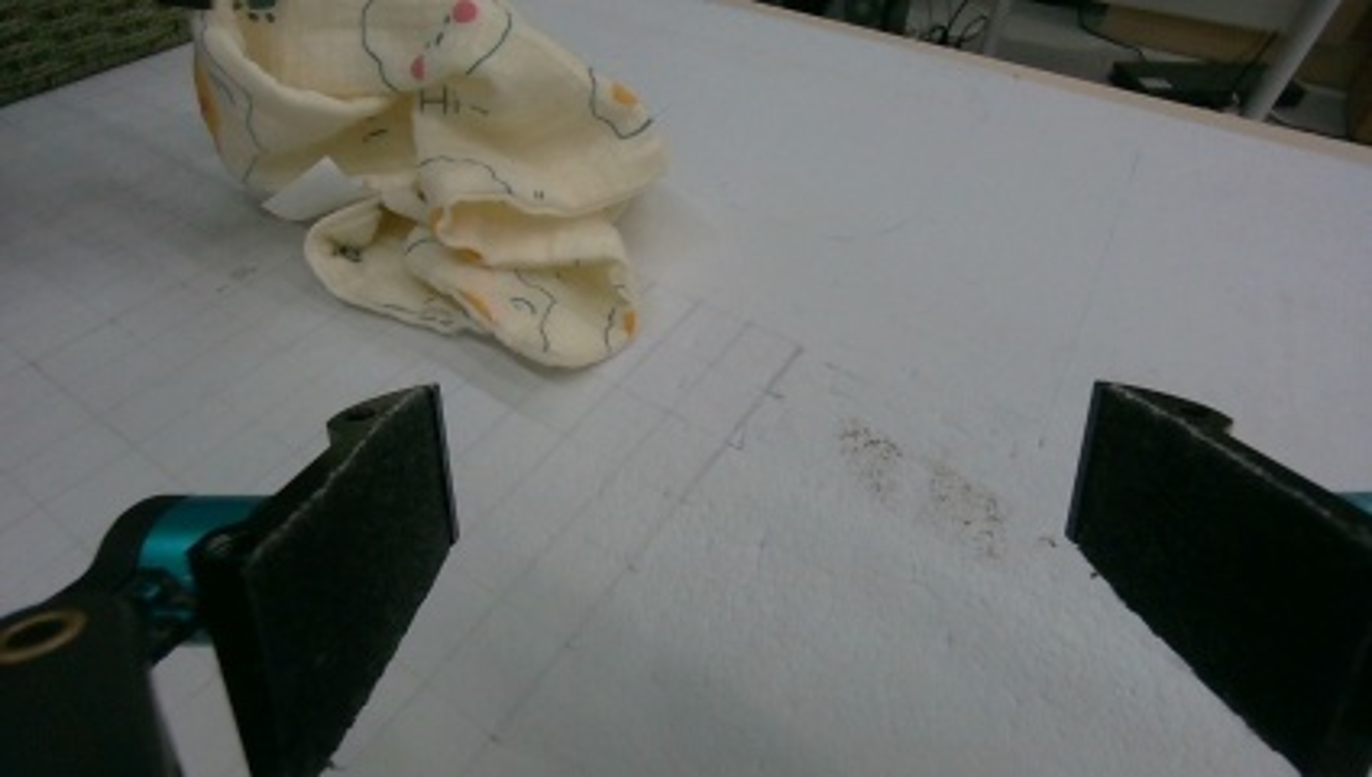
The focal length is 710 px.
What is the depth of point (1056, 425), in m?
0.209
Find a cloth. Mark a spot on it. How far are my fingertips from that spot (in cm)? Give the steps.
Where the fingertips would meet: at (741, 429), depth ≈ 11.2 cm
Cloth: at (496, 144), depth ≈ 22.7 cm
Ahead = object depth - fingertip depth = 22.7 - 11.2 = 11.5 cm
Right of the fingertips ≈ -7.0 cm
Down from the fingertips ≈ -8.5 cm
Straight-line distance = √(ahead² + right² + down²) = √(11.5² + (-7.0)² + (-8.5)²) = 15.9 cm
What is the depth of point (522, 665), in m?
0.156
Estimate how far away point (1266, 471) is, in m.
0.069
